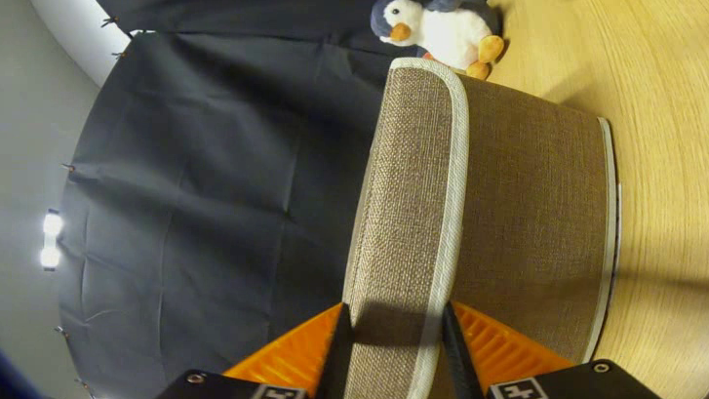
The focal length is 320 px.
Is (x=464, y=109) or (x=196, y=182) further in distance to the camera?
(x=196, y=182)

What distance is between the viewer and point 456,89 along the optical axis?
15.0 centimetres

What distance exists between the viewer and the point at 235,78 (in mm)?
1001

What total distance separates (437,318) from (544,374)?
71mm

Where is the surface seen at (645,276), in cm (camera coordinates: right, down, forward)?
(18.9, 6.6, 14.2)

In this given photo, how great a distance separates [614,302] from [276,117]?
100.8 cm

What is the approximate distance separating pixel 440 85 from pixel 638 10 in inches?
8.77

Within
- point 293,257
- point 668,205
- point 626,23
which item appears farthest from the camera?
point 293,257

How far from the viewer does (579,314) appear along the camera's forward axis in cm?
16.8

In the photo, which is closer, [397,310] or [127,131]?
[397,310]

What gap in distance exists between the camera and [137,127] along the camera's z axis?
1019 mm

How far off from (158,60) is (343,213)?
1.069 meters

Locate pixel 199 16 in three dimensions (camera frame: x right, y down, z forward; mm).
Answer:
(-594, -730, 877)

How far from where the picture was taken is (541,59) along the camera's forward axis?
30.5cm

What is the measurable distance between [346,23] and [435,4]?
1.827ft

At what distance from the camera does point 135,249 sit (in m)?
0.922

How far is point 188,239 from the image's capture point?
0.926 metres

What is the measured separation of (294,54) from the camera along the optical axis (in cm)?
95.0

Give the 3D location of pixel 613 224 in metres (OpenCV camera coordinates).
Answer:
(0.188, 0.026, 0.178)

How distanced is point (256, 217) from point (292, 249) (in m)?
0.155

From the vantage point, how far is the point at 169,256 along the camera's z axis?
0.916 metres

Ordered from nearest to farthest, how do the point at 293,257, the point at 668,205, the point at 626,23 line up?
the point at 668,205 → the point at 626,23 → the point at 293,257
